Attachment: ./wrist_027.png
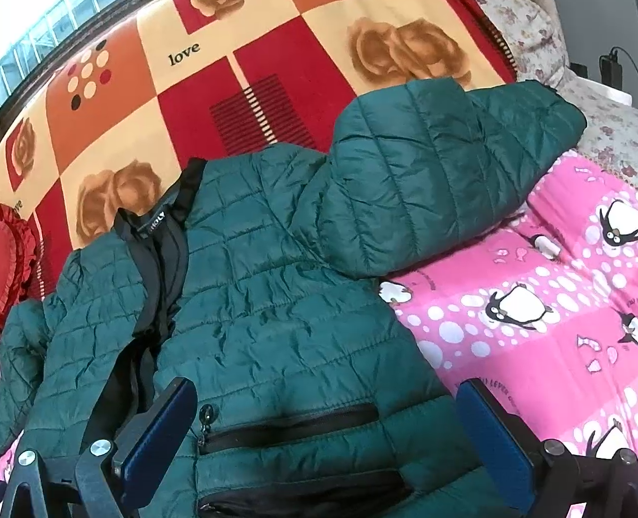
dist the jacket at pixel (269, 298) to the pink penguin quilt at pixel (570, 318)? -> 263 mm
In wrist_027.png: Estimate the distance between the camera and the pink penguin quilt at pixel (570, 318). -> 179 mm
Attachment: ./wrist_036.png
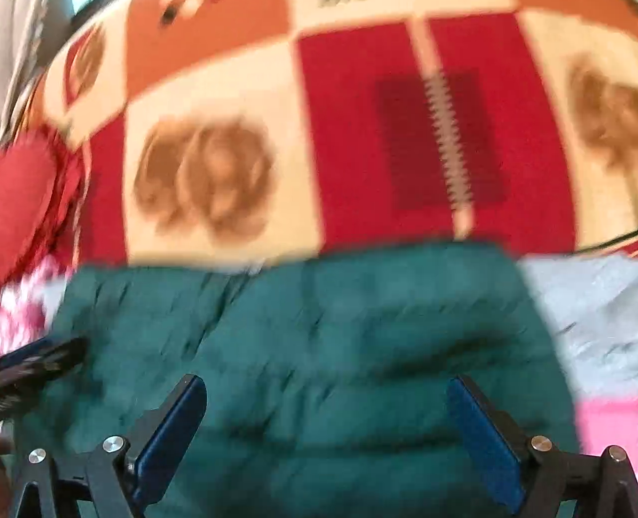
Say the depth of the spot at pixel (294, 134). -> 301 mm
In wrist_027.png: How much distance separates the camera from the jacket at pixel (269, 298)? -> 283 mm
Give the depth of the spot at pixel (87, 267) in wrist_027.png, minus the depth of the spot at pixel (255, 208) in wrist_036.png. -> 65 mm
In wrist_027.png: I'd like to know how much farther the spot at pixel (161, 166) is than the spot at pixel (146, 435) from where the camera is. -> 355 mm
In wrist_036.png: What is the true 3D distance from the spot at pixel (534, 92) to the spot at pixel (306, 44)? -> 246 mm
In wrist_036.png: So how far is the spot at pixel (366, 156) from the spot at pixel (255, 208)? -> 126 mm
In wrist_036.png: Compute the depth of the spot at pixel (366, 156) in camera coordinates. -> 290 mm
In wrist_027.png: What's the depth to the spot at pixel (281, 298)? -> 280 mm
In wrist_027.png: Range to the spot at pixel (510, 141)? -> 284 mm
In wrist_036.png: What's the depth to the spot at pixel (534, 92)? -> 231 mm
